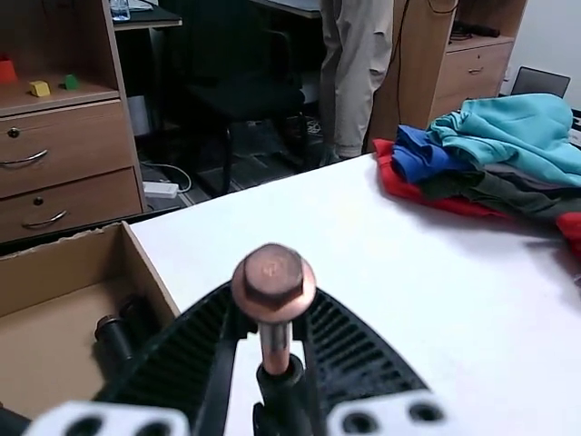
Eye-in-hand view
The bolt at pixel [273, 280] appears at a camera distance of 11 cm.
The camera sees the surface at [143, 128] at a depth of 208 cm.
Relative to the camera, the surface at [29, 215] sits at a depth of 108 cm.
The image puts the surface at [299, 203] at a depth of 46 cm.
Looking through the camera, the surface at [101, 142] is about 108 cm away.
